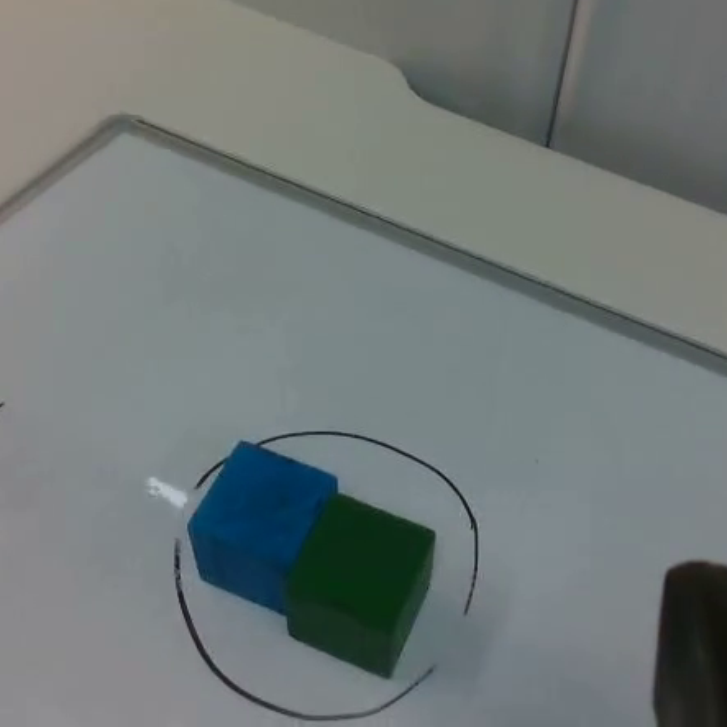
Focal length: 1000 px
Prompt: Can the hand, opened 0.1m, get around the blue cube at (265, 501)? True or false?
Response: True

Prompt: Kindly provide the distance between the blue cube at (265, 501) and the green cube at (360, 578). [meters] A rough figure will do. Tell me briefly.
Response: Close to 0.05m.

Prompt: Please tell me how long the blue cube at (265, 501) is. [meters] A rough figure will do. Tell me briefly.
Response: Looks like 0.07m.

